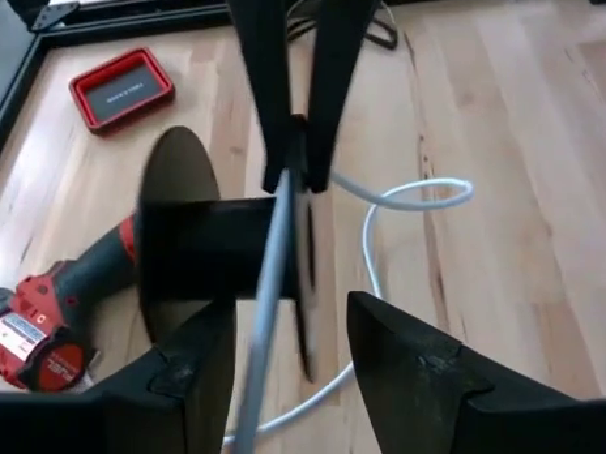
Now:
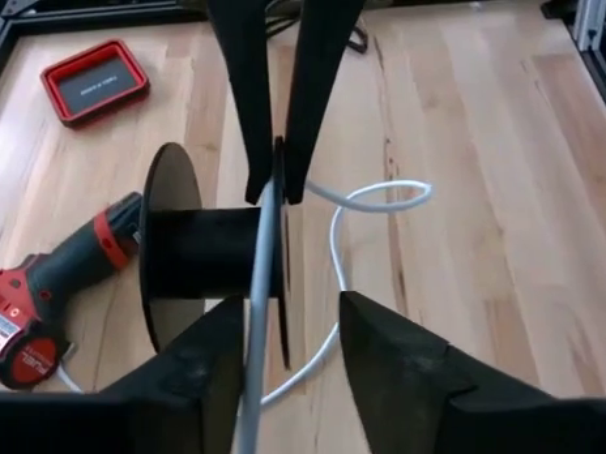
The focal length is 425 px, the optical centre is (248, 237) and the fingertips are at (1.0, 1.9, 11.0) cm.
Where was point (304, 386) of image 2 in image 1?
[338, 397]
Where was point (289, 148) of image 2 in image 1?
[310, 130]
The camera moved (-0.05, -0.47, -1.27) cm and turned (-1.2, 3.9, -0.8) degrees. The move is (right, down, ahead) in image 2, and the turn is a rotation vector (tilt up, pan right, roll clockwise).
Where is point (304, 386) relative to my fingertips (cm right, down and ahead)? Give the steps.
Same point in image 1: (338, 397)
Lens distortion: small
Corrected for the turn = (338, 397) rotated by (1.2, -3.9, 0.8) degrees = (305, 386)
Disparity in x = 305 - 304 = 1 px, too small to triangulate
Depth by eye ≈ 33.8 cm
Right of the camera ≈ 4.6 cm
Down from the camera ≈ 12.0 cm
Offset = (right, down, depth) - fingertips = (4.6, 12.0, 33.8) - (1.0, 1.9, 11.0) = (3.6, 10.1, 22.8) cm
Is that point where the fingertips would close? no
